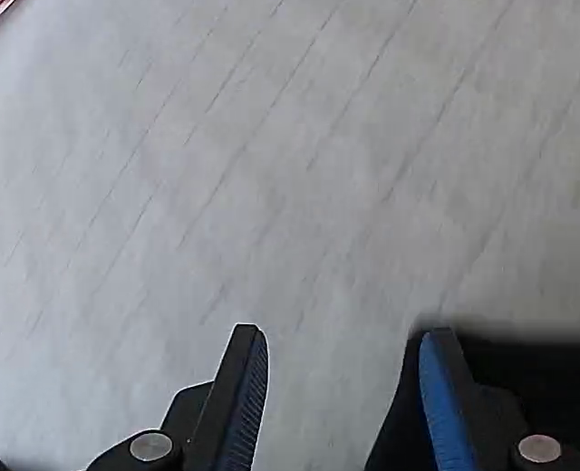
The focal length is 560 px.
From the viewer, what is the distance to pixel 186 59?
9.94 inches

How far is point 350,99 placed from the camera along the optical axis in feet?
0.58

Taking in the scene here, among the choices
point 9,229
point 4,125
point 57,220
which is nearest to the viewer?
point 57,220

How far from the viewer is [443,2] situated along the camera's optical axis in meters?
0.16

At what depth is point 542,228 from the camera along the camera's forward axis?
0.12 metres

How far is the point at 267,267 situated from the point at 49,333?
0.478 feet

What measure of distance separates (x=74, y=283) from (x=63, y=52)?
212 mm

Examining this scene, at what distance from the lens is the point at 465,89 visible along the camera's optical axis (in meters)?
0.15

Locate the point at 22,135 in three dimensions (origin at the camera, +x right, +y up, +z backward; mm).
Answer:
(-200, 70, -378)

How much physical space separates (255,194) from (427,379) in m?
0.10

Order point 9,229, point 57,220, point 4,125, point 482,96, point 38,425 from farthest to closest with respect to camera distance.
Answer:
point 4,125 > point 9,229 > point 57,220 > point 38,425 > point 482,96

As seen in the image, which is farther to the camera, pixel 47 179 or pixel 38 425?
pixel 47 179

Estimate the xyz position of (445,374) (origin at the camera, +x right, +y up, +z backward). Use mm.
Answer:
(28, -26, -98)

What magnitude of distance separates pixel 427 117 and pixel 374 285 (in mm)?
50

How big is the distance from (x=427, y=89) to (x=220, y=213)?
85 millimetres

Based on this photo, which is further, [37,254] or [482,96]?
[37,254]

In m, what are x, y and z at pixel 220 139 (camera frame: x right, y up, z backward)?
(-0.027, 0.037, -0.213)

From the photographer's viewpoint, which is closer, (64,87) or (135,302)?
(135,302)

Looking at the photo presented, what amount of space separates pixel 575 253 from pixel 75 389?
0.21 m

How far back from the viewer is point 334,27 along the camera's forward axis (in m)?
0.19

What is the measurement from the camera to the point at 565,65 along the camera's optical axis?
0.423 feet

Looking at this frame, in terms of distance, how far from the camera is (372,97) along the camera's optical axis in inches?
6.68

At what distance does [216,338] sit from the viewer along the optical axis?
0.18 m
